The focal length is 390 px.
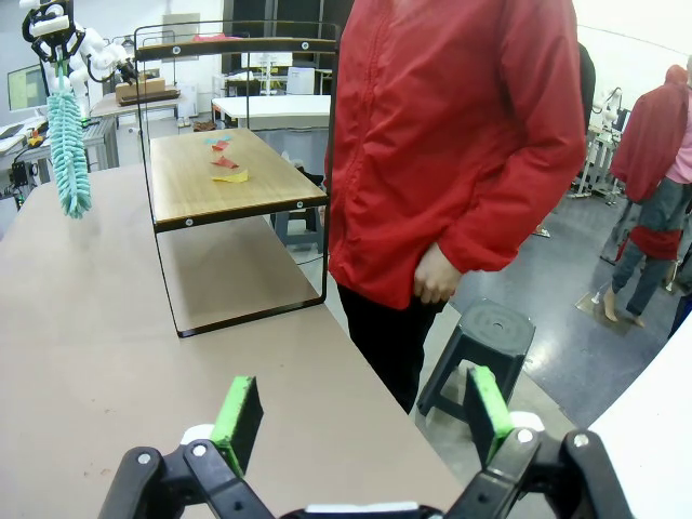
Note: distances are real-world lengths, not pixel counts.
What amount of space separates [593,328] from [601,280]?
0.55 m

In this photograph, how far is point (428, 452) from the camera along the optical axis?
1.126 feet

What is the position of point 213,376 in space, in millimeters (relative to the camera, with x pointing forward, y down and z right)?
(429, 121, -145)

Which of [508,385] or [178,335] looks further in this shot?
[508,385]

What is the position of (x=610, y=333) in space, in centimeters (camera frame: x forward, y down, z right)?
(169.4, 32.1, 140.8)

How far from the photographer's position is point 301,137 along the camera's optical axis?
2.18m

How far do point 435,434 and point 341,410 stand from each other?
3.451ft

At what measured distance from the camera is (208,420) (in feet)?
1.23

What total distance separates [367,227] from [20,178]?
188.3 cm

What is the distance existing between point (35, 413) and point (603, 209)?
408.9cm

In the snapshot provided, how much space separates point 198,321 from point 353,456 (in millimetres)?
287

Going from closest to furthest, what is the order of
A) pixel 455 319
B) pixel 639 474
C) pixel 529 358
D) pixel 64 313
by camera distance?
pixel 639 474
pixel 64 313
pixel 529 358
pixel 455 319

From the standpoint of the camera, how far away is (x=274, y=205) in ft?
1.45

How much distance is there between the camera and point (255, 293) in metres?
0.57

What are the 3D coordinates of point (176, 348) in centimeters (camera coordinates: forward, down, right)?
(46.6, 9.8, -20.7)

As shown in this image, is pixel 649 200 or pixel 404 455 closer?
pixel 404 455

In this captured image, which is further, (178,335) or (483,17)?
(178,335)

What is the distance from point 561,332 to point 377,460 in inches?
69.64

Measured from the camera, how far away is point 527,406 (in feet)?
4.44

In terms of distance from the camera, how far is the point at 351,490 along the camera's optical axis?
12.27 inches

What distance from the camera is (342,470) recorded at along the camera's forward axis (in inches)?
12.99

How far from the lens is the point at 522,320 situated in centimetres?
125.2

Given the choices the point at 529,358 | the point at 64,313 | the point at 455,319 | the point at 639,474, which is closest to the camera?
the point at 639,474
